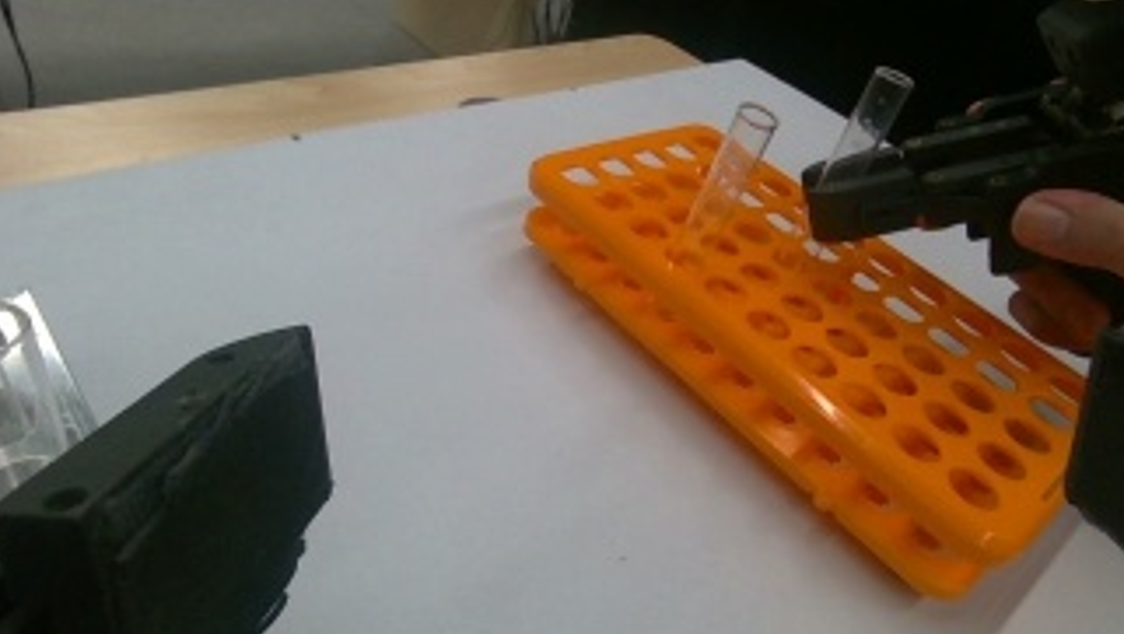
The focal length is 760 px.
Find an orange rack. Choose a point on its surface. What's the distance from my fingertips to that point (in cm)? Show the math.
Where the fingertips would meet: at (683, 353), depth ≈ 11.2 cm
Orange rack: at (898, 401), depth ≈ 27.0 cm
Forward = object depth − fingertip depth = 27.0 − 11.2 = 15.8 cm
Right of the fingertips ≈ 9.1 cm
Down from the fingertips ≈ 2.0 cm
Total distance = √(forward² + right² + down²) = √(15.8² + 9.1² + 2.0²) = 18.3 cm
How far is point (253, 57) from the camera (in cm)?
185.9
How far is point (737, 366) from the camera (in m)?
0.282
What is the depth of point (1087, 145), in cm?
26.2
